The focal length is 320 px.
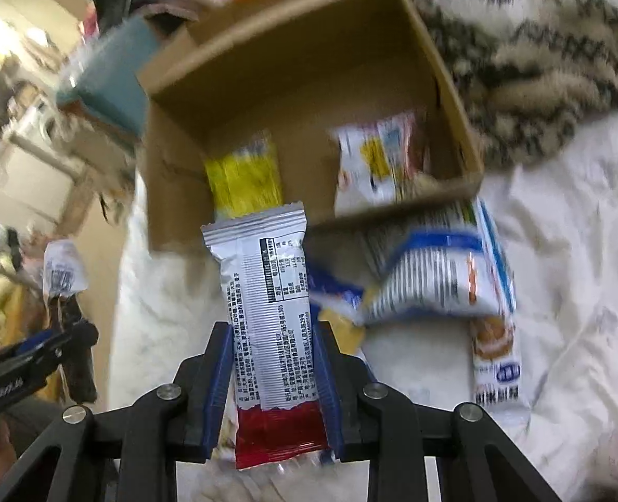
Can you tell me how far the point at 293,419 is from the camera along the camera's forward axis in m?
0.105

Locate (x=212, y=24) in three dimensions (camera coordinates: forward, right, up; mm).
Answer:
(364, -129, 330)

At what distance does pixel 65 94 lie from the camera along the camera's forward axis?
17.20 inches

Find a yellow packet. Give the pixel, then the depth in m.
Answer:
(244, 180), 0.309 m

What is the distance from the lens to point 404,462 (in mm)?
52

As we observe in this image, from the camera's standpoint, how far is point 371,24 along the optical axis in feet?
0.783

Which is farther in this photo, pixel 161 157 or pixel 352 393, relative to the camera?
pixel 161 157

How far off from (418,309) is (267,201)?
17.9cm

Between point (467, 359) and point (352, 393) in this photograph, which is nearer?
point (352, 393)

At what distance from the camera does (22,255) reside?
157.0 centimetres

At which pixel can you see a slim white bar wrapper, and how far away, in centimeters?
[499,362], 17.6 centimeters

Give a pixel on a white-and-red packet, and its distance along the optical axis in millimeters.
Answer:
(382, 159), 248 millimeters

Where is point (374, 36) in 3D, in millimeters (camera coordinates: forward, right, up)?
(255, 69, 205)

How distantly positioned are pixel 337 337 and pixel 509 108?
0.776ft

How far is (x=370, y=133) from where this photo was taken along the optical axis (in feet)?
0.808

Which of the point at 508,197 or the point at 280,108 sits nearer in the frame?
the point at 508,197

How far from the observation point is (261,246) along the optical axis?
0.413ft

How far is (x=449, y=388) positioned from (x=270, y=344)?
0.503 ft

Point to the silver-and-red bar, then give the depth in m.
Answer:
[270, 321], 0.118 m

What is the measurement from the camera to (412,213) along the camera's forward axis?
232mm

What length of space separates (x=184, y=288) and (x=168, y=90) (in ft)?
0.742
